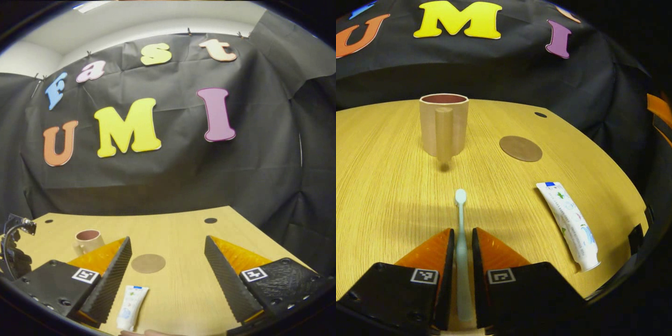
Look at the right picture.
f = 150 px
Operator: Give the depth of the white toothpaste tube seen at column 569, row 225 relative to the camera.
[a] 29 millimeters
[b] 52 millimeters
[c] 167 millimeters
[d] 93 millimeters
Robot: [c] 167 millimeters
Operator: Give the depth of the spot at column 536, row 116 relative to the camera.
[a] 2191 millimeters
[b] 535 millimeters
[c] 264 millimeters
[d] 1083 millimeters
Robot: [b] 535 millimeters
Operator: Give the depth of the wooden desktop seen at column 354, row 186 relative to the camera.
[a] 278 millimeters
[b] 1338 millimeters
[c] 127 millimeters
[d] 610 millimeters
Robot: [c] 127 millimeters
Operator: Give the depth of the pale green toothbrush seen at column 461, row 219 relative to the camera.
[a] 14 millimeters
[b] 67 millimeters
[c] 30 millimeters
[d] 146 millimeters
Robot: [d] 146 millimeters
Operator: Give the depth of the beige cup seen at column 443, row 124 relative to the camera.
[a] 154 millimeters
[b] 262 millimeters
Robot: [a] 154 millimeters
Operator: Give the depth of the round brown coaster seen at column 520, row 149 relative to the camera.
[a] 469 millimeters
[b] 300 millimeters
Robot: [b] 300 millimeters
